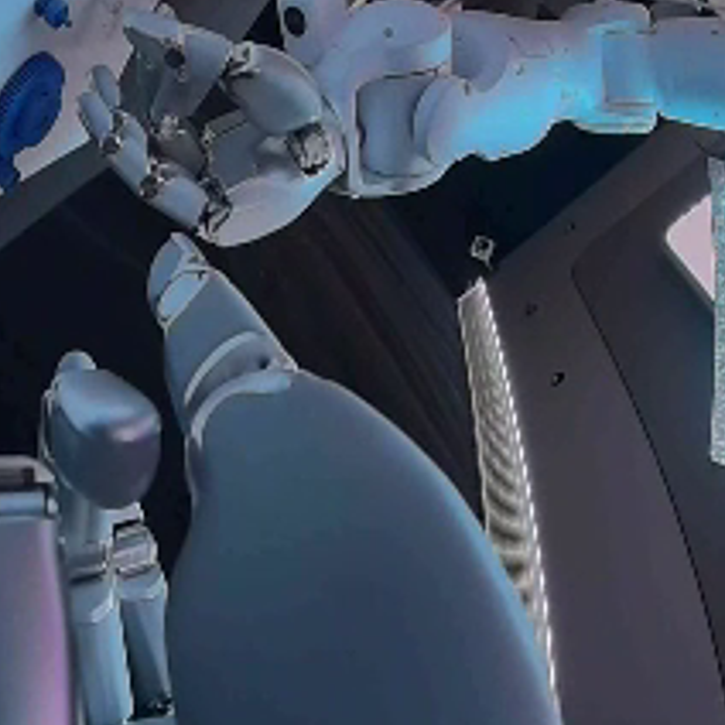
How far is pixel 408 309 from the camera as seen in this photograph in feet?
7.891

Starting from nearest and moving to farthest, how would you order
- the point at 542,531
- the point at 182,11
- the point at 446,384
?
the point at 182,11 → the point at 542,531 → the point at 446,384

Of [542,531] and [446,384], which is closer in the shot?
[542,531]

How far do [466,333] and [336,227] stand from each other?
160.9 centimetres

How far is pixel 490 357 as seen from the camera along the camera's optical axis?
3032 mm

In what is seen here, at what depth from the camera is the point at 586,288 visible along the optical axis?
2877 mm

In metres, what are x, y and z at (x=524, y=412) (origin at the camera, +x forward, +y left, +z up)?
(2.594, -0.923, -0.200)

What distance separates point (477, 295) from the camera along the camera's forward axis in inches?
137.77

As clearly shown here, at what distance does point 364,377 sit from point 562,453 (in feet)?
4.085

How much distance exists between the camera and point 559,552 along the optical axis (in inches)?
77.50

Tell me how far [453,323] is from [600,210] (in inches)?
52.79

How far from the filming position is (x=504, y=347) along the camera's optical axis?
3003 millimetres

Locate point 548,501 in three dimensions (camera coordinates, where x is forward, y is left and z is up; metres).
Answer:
(2.158, -0.918, -0.494)

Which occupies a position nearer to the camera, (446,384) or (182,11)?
(182,11)

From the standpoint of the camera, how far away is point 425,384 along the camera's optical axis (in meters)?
2.218

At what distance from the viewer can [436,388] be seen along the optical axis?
2.330m

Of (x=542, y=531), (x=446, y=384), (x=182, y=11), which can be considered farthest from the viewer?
(x=446, y=384)

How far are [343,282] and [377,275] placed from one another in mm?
426

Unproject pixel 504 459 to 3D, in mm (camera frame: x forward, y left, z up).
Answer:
(2474, -776, -395)

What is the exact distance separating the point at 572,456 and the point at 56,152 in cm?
237.3

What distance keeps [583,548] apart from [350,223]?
1.542m

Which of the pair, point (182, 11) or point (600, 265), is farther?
point (600, 265)

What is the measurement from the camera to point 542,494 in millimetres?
2205
